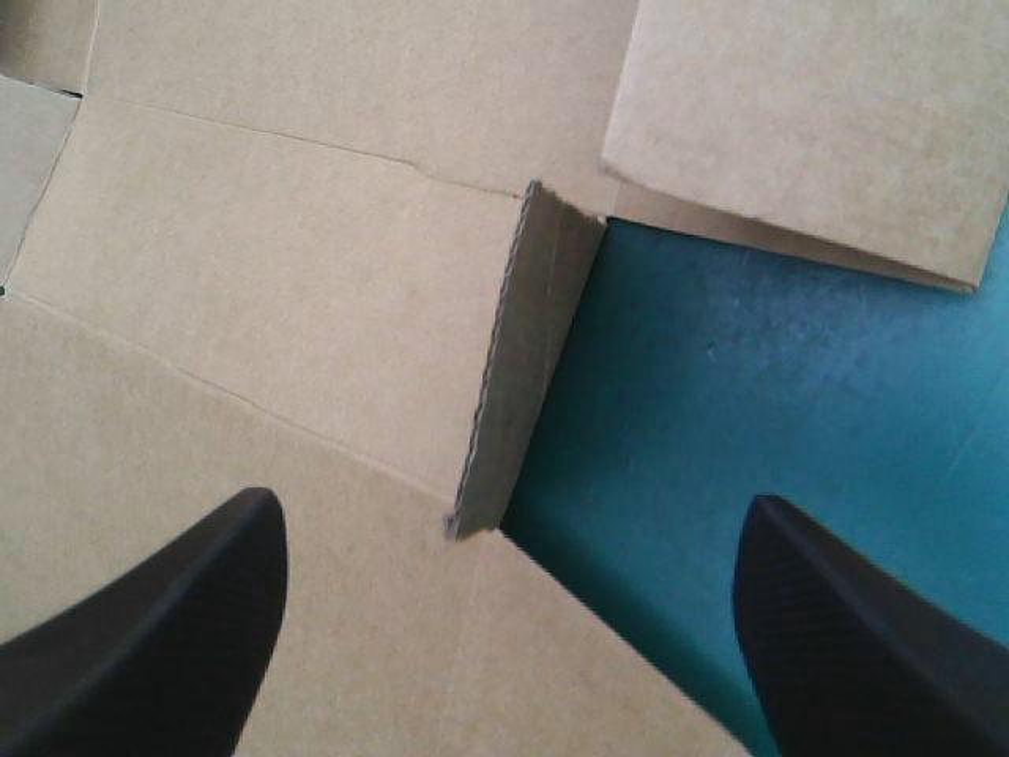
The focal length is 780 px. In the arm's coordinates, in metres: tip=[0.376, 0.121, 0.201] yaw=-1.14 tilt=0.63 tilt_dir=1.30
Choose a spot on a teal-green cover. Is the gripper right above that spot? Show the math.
Teal-green cover: pixel (757, 396)
Spot straight below the gripper: (705, 465)
Offset right in the picture ≈ 0.015 m
Offset up in the picture ≈ 0.021 m
Picture right, in the arm's axes = (cos(yaw), sin(yaw)) = (cos(-1.14), sin(-1.14)) = (0.418, -0.909)
Picture up, in the arm's axes = (-sin(yaw), cos(yaw)) = (0.909, 0.418)
Move = offset right × picture right + offset up × picture up = 0.015 × (0.418, -0.909) + 0.021 × (0.909, 0.418) = (0.025, -0.005) m
Target = tip + move = (0.376, 0.121) + (0.025, -0.005) = (0.401, 0.116) m
Distance to move = √(0.025² + (-0.005)²) = 0.025 m
Lined up (within 0.02 m)? 0.025 ≥ 0.02, so no
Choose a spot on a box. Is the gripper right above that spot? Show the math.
Box: pixel (284, 268)
Spot straight below the gripper: (705, 465)
Offset right in the picture ≈ -0.165 m
Offset up in the picture ≈ 0.064 m
Picture right, in the arm's axes = (cos(yaw), sin(yaw)) = (cos(-1.14), sin(-1.14)) = (0.418, -0.909)
Picture up, in the arm's axes = (-sin(yaw), cos(yaw)) = (0.909, 0.418)
Move = offset right × picture right + offset up × picture up = -0.165 × (0.418, -0.909) + 0.064 × (0.909, 0.418) = (-0.011, 0.177) m
Target = tip + move = (0.376, 0.121) + (-0.011, 0.177) = (0.365, 0.298) m
Distance to move = √((-0.011)² + 0.177²) = 0.177 m
Lined up (within 0.02 m)? 0.177 ≥ 0.02, so no
